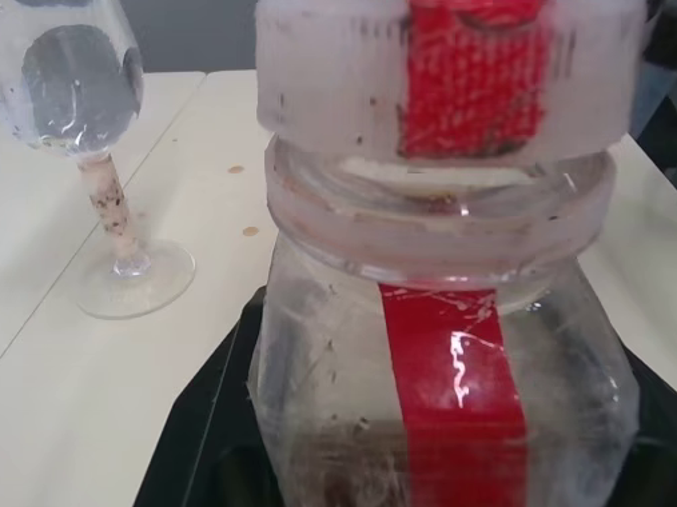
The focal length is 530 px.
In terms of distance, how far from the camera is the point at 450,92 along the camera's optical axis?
0.210 ft

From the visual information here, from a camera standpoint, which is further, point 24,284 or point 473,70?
point 24,284

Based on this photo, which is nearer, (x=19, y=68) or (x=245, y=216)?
(x=19, y=68)

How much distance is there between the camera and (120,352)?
0.932ft

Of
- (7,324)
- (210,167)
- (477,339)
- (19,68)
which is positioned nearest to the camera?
(477,339)

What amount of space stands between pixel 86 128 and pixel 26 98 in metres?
0.03

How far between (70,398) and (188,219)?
0.489ft

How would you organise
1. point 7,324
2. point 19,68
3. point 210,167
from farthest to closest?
1. point 210,167
2. point 7,324
3. point 19,68

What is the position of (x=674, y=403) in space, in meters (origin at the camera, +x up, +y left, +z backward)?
(-0.019, -0.043, -0.065)

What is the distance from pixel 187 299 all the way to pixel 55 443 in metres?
0.10

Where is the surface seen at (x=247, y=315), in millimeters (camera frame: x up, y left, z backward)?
(-9, 13, -75)

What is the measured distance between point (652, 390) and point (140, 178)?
1.382 ft

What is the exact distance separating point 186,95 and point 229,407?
0.55 metres

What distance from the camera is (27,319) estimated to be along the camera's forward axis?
310 millimetres

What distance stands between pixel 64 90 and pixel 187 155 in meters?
0.22

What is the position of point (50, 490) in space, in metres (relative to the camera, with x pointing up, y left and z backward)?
(-0.099, 0.120, -0.227)

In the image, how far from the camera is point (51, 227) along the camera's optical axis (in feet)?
1.26

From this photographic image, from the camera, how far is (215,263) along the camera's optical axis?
33.5 centimetres

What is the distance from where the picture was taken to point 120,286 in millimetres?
325

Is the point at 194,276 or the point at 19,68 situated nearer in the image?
the point at 19,68

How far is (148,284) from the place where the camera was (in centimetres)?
32.3

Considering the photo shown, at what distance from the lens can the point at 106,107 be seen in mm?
245

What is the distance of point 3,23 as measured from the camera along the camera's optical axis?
21.3 cm
